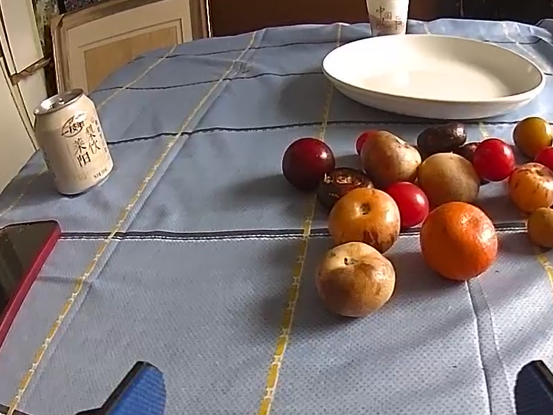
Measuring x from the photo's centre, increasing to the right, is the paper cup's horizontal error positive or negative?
positive

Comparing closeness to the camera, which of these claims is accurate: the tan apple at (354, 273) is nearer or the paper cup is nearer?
the tan apple is nearer

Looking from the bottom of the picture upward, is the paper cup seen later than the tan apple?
yes

